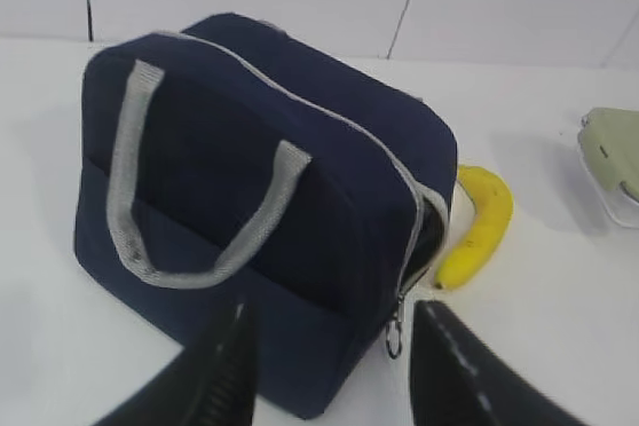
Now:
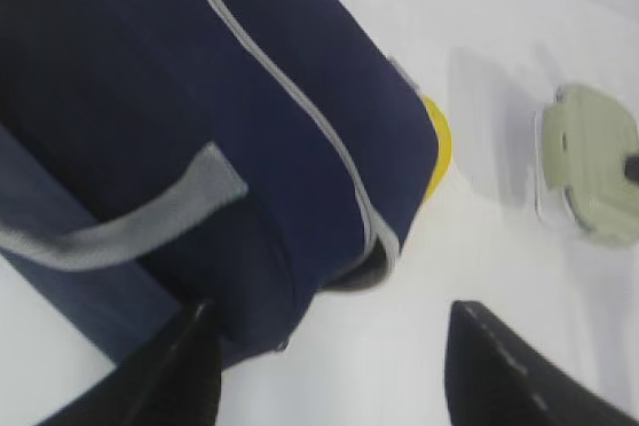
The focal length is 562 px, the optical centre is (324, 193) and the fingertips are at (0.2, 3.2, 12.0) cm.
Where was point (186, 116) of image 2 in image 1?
[265, 133]
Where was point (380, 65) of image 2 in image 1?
[391, 91]
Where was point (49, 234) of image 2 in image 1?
[200, 268]
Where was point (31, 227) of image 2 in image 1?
[187, 269]
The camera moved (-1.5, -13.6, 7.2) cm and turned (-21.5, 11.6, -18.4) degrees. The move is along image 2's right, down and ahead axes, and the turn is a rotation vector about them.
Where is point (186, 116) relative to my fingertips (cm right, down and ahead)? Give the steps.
Same point in image 1: (265, 133)
Lens distortion: small
With the camera's turn undone = (265, 133) rotated by (21.5, -11.6, 18.4) degrees = (195, -145)
Shift in y = -145 - 116 = -261 px
Pixels from centre = -145 - 193 = -338 px
Depth = (focal length × move down - pixels from centre × move ahead) / shift = (562 × (-13.6) - (-338) × 7.2) / (-261) = (-7643.2 - (-2433.6)) / (-261) = -5209.6 / (-261) = 20.0 cm
Right of the camera = (x - centre x) × depth / focal length = (186 - 324) × 20.0 / 562 = -4.9 cm
Down from the camera = (y - centre y) × depth / focal length = (116 - 193) × 20.0 / 562 = -2.7 cm
From the fingertips = (right, down, depth) - fingertips = (-4.9, -2.7, 20.0) - (0.2, 3.2, 12.0) = (-5.1, -5.9, 8.0) cm
Between the fingers? no
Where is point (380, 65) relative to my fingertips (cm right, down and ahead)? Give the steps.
Same point in image 1: (391, 91)
Lens distortion: small
With the camera's turn undone = (391, 91) rotated by (21.5, -11.6, 18.4) degrees = (349, -137)
Shift in y = -137 - 65 = -202 px
Pixels from centre = -137 - 193 = -330 px
Depth = (focal length × move down - pixels from centre × move ahead) / shift = (562 × (-13.6) - (-330) × 7.2) / (-202) = (-7643.2 - (-2376)) / (-202) = -5267.2 / (-202) = 26.1 cm
Right of the camera = (x - centre x) × depth / focal length = (380 - 324) × 26.1 / 562 = 2.6 cm
Down from the camera = (y - centre y) × depth / focal length = (65 - 193) × 26.1 / 562 = -5.9 cm
From the fingertips = (right, down, depth) - fingertips = (2.6, -5.9, 26.1) - (0.2, 3.2, 12.0) = (2.4, -9.1, 14.1) cm
Between the fingers? no
